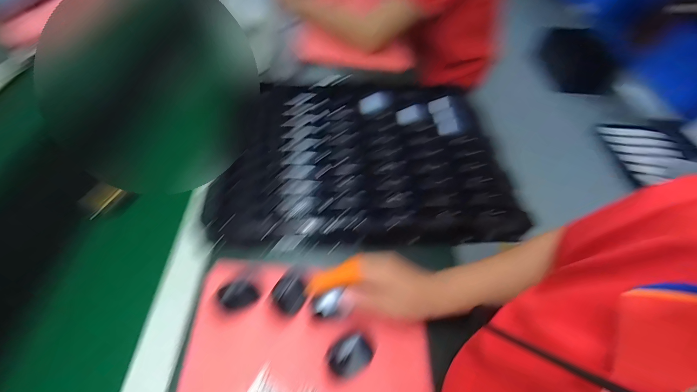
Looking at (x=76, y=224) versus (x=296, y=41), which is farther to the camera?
(x=296, y=41)

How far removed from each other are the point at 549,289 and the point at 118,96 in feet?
2.361

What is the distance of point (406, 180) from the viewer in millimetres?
476

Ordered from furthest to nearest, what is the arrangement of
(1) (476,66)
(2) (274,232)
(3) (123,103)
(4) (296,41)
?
(1) (476,66) → (4) (296,41) → (3) (123,103) → (2) (274,232)

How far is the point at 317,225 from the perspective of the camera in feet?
1.383

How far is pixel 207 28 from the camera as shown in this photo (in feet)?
1.759

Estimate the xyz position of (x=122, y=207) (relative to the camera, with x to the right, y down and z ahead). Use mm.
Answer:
(-428, 21, 574)

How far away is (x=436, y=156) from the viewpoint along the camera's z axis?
51.1cm

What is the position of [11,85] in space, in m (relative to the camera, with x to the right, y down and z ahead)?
(-0.547, -0.180, 0.492)

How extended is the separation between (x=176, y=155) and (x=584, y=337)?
66.7 cm

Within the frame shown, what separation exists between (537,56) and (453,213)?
2.324 metres

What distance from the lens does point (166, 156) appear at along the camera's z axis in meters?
0.601

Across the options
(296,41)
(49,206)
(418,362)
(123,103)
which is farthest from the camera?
(296,41)

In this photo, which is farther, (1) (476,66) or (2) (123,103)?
(1) (476,66)

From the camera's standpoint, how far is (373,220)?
16.68 inches

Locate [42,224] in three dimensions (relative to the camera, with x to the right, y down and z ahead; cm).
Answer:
(-50.5, 4.7, 50.1)

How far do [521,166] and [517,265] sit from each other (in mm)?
1714

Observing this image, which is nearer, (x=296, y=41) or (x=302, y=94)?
(x=302, y=94)

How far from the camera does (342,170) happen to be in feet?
1.545

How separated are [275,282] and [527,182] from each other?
74.42 inches

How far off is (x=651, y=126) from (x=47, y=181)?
2.763m

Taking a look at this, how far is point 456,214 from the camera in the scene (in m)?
0.456

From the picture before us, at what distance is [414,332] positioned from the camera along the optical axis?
1.101 ft
